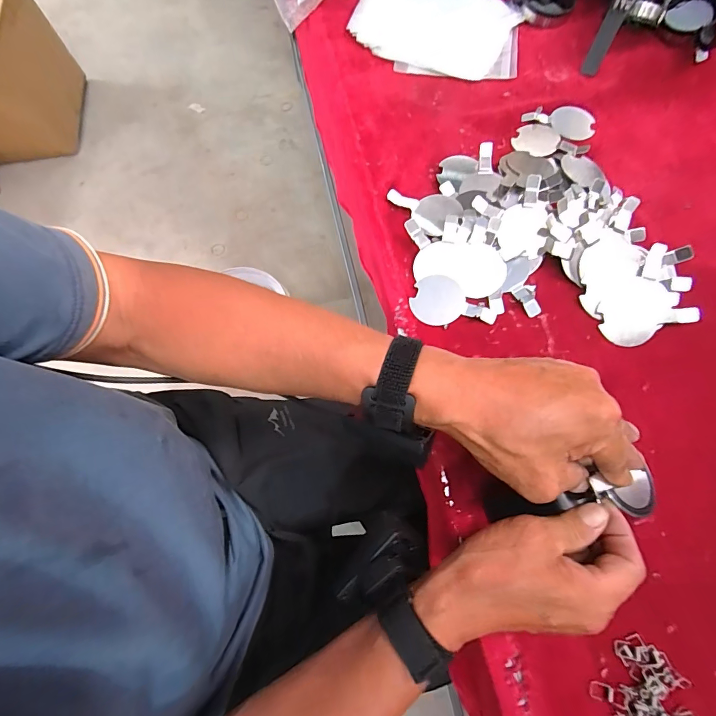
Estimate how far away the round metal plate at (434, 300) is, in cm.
40.3
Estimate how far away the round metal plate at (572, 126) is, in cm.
48.2
